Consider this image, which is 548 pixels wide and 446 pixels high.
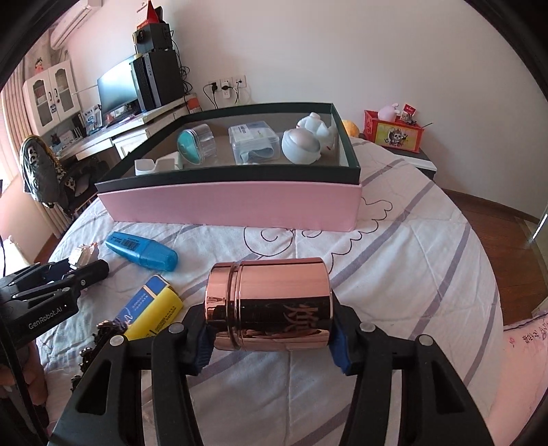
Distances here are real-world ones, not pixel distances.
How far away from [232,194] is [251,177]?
2.3 cm

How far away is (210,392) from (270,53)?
141.6 cm

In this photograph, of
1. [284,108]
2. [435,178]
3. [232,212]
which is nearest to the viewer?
[232,212]

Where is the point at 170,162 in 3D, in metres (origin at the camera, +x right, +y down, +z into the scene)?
(-0.102, -0.074, 0.192)

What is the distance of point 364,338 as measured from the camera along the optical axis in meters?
0.07

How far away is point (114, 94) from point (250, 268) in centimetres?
183.8

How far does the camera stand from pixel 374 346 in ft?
0.21

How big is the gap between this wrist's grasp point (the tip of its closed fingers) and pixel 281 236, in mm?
57

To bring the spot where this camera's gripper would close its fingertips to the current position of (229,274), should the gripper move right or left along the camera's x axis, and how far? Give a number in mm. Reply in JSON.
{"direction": "left", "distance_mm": 20}

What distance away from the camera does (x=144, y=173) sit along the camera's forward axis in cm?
18.5

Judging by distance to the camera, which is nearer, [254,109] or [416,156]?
[254,109]

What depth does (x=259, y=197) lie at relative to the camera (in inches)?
6.36

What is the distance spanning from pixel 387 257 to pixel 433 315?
0.194 feet

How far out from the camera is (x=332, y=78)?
0.95 meters

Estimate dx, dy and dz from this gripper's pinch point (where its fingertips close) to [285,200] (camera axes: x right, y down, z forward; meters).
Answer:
(0.011, -0.063, 0.030)

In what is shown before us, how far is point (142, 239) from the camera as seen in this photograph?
16.8 centimetres

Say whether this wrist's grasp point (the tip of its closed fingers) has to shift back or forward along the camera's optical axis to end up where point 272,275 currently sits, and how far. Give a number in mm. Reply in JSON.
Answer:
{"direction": "back", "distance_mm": 37}

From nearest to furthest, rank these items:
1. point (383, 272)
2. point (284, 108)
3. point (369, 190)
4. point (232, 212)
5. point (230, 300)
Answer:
point (230, 300) < point (383, 272) < point (232, 212) < point (369, 190) < point (284, 108)

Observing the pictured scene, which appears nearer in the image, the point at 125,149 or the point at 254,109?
the point at 254,109

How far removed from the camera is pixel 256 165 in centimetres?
14.5

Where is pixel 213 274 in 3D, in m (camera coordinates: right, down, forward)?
(-0.027, 0.019, 0.096)

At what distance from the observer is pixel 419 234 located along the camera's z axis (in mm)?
154

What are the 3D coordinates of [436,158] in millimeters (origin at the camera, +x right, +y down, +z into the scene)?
(1209, -554, 1103)

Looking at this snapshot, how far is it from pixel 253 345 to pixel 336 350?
0.04 meters

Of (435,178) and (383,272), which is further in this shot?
(435,178)

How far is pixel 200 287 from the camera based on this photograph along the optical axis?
0.482 feet

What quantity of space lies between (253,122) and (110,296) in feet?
0.98
